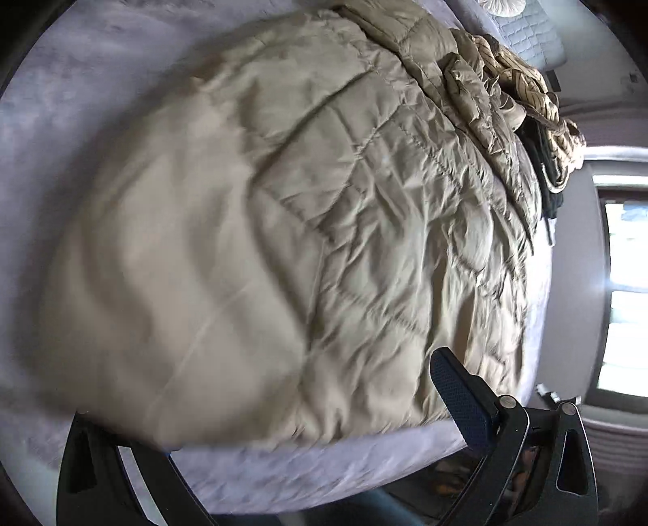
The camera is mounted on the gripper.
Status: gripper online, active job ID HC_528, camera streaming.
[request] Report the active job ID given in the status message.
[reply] The active job ID is HC_528.
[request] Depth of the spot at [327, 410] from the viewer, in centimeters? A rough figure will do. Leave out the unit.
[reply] 10
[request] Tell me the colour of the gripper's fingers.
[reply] The gripper's fingers are black.
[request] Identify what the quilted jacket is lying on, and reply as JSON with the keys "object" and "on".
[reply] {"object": "quilted jacket", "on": "light grey-purple fabric surface"}
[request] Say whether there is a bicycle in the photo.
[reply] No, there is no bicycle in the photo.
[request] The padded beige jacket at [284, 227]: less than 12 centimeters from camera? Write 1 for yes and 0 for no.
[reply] 1
